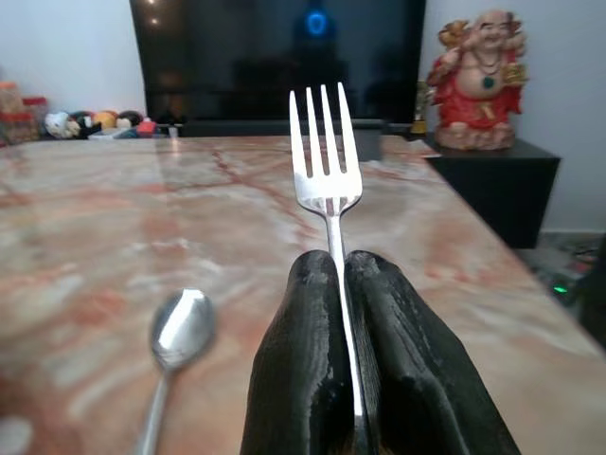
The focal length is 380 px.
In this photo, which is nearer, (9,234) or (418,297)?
(418,297)

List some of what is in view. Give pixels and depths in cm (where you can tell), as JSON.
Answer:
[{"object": "red figurine", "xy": [478, 81], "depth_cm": 116.6}, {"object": "dark screen", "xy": [275, 57]}, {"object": "fork", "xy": [327, 181], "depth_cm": 13.2}]

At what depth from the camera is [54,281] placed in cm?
31.2

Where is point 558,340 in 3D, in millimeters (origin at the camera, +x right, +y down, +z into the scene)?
(158, 72, 237)

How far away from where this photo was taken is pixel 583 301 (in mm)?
914

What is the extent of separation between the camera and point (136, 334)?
249mm

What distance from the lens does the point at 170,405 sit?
7.74 inches

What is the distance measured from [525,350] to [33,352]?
0.30 metres

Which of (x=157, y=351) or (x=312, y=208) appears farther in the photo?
(x=157, y=351)

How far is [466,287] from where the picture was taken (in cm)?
28.8

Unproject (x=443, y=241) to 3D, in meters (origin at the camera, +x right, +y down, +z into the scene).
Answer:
(0.132, 0.016, 0.359)

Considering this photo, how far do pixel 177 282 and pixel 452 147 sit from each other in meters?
1.12

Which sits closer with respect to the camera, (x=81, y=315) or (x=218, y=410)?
(x=218, y=410)

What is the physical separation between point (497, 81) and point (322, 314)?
4.340 feet

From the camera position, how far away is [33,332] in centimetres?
25.4

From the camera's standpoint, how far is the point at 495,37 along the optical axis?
44.16 inches

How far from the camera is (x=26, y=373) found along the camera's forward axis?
8.71 inches

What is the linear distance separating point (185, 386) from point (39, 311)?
14.5 cm
